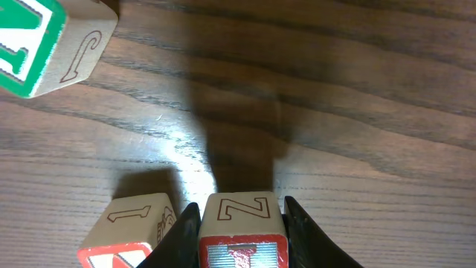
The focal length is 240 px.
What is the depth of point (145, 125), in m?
0.104
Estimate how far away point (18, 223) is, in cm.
12.3
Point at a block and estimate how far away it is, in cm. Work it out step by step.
Pixel: (242, 234)
Edge pixels: (200, 230), (285, 230)
Span in the image = 285 - 200 = 85 px
True span ≈ 2.8 cm
Depth = focal length · true span / span in the image = 240 · 2.8 / 85 = 7.9 cm
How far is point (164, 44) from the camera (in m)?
0.091
